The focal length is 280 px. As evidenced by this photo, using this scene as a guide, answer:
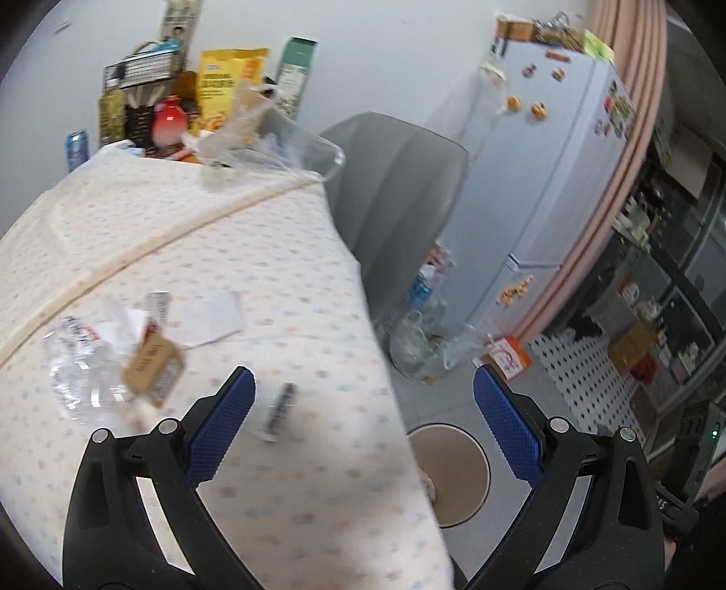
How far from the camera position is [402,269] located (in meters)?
0.64

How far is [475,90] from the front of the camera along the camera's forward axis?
0.88 m

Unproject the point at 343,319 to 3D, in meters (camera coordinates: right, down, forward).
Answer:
(-0.020, 0.029, 0.279)

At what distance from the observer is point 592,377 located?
142.2 cm

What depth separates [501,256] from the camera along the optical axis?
96.6 centimetres

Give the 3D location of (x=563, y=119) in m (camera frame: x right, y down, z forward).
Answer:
(0.662, -0.567, 0.609)

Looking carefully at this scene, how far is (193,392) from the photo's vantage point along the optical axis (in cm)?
17.7

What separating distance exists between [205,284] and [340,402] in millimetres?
182

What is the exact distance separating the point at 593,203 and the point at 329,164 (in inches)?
43.56

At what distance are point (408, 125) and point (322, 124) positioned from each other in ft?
1.19

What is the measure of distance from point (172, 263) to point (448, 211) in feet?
1.71

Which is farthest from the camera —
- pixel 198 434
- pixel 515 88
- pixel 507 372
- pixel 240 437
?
pixel 507 372

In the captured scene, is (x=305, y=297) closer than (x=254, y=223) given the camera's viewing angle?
Yes

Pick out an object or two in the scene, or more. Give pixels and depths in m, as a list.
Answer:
- tablecloth (272, 282): 0.291 m

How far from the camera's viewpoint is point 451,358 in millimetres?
988

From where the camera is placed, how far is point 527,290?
1.07 meters

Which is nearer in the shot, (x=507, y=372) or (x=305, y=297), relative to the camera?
(x=305, y=297)

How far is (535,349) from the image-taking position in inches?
58.44
